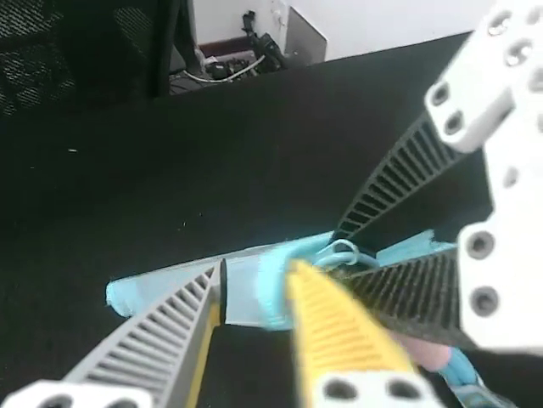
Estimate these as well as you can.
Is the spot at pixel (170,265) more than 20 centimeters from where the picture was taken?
Yes
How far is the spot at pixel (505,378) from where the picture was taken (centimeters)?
Somewhere near 29.1 centimeters.
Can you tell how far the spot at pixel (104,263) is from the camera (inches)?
Approximately 14.0 inches.
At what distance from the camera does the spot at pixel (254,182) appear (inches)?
The camera is 16.3 inches from the spot at pixel (254,182).
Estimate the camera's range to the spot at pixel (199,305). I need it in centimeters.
Its depth is about 10.8 centimeters.
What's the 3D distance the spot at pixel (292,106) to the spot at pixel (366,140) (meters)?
Roughly 0.104 meters in a straight line.
